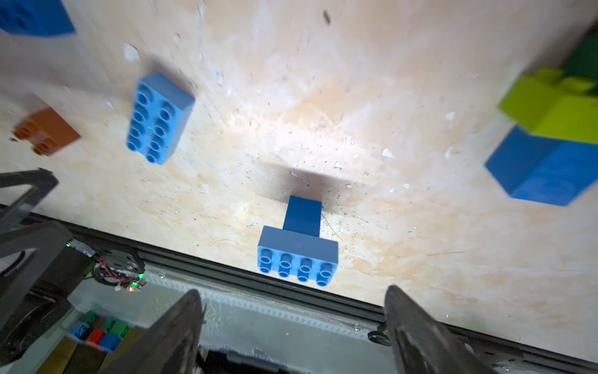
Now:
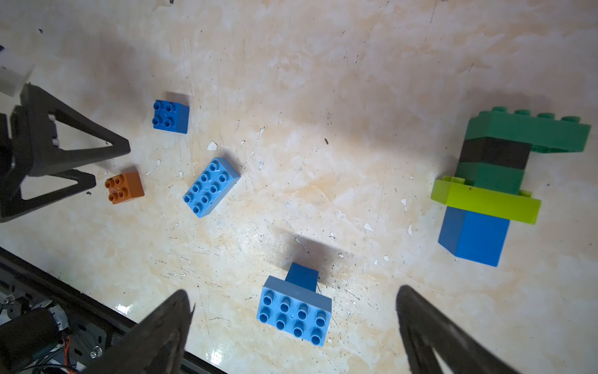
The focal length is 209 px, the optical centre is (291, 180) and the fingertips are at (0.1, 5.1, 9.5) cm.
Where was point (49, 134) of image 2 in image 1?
out of view
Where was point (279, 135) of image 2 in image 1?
[236, 14]
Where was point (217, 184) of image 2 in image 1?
[162, 122]
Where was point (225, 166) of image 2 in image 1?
[162, 93]
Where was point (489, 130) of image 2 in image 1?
out of view
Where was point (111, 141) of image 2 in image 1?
out of view
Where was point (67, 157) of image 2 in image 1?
out of view
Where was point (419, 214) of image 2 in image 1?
[469, 131]
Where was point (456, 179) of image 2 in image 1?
[573, 85]
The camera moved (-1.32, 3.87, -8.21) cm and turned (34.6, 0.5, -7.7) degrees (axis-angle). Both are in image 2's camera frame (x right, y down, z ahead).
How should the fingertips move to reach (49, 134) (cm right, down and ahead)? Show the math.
Match in image 1: out of view, so can't triangulate
Estimated depth ~ 16.6 cm
Right of the camera ~ -19.3 cm
Down from the camera ~ -3.4 cm
From the fingertips = (right, down, depth) - fingertips = (-19.3, -3.4, 16.6) - (0.1, 5.1, 9.5) = (-19.4, -8.5, 7.1) cm
Between the fingers? no
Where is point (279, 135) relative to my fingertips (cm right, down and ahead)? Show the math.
Match in image 1: (236, 14)
Lens distortion: small, but non-square pixels can throw off triangulation
Estimated depth ~ 23.7 cm
Right of the camera ~ -1.4 cm
Down from the camera ~ -4.8 cm
From the fingertips = (right, down, depth) - fingertips = (-1.4, -4.8, 23.7) - (0.1, 5.1, 9.5) = (-1.5, -9.9, 14.2) cm
Between the fingers? no
